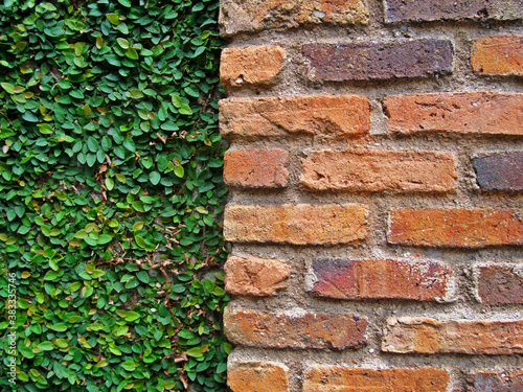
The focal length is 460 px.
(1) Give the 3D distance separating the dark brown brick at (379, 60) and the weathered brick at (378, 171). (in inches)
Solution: 6.2 in.
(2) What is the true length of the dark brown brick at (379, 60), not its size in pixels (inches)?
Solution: 7.9 in.
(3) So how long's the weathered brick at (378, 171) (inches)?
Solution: 8.5 in.
